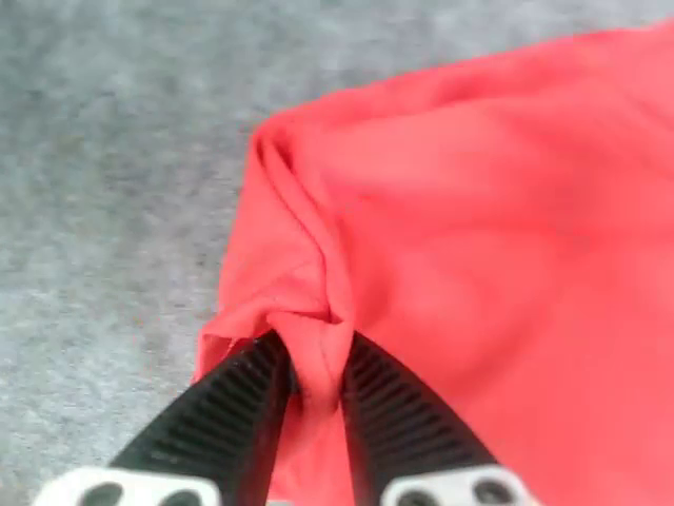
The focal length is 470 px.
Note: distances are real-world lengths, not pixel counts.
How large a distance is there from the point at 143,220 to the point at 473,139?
0.094 metres

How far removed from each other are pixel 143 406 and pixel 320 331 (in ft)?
0.275

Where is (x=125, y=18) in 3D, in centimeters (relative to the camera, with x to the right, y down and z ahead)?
(-5.3, -5.6, 11.4)

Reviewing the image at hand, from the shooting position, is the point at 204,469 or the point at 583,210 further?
the point at 583,210

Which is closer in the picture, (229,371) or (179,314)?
(229,371)

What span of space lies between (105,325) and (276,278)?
64 mm

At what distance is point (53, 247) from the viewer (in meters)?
0.140

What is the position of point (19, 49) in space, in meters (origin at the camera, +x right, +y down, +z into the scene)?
(-0.081, -0.051, 0.117)

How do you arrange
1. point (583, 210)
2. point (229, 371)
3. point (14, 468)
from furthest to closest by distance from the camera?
point (14, 468), point (583, 210), point (229, 371)

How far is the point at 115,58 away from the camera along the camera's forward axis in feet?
0.388

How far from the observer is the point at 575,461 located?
0.150 m

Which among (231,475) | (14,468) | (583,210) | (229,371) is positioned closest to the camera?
(231,475)

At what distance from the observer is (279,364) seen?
0.370 feet

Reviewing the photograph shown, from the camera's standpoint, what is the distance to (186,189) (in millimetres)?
133

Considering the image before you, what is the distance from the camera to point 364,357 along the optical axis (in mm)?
119

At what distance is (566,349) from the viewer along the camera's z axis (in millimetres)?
142

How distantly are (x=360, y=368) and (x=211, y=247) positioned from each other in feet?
0.192

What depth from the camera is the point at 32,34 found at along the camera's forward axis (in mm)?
116

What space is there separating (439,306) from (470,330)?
0.012 metres

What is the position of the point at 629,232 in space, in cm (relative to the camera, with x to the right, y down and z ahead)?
(7.8, -0.6, 13.2)

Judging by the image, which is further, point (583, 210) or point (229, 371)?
point (583, 210)

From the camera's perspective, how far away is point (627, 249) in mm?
133

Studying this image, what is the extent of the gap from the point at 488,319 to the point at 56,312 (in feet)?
0.436
